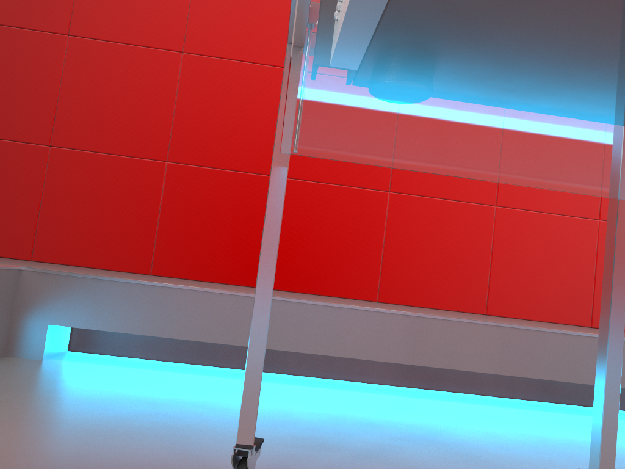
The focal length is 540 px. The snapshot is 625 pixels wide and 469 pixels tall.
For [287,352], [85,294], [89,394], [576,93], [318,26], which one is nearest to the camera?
[318,26]

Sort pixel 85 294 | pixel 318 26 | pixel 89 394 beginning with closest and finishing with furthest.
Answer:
pixel 318 26, pixel 89 394, pixel 85 294

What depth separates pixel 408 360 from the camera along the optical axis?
62.9 inches

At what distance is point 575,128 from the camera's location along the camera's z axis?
491 mm

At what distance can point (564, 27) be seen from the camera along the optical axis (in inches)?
12.5

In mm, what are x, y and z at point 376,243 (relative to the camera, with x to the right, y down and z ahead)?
(286, 42, 2428)

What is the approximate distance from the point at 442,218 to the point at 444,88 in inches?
82.1

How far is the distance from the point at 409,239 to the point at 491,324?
860 mm

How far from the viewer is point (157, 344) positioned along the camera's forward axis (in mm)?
1733

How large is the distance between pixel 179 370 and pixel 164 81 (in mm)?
1372

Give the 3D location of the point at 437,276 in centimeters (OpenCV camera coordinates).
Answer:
(56, 19, 244)

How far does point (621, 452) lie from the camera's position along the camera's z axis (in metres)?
1.26

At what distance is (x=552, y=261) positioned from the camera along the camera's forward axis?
98.1 inches

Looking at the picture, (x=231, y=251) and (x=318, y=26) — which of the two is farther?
(x=231, y=251)

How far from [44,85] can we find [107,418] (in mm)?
1818

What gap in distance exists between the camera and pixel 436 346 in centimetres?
161

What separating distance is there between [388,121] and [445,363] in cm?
122

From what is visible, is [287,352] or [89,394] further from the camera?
[287,352]

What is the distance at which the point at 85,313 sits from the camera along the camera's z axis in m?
1.53

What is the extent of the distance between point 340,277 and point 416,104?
6.39ft

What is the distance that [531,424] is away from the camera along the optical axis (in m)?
1.45

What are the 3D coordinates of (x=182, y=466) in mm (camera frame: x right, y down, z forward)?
(-203, 361, 842)

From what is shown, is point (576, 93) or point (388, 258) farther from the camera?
point (388, 258)
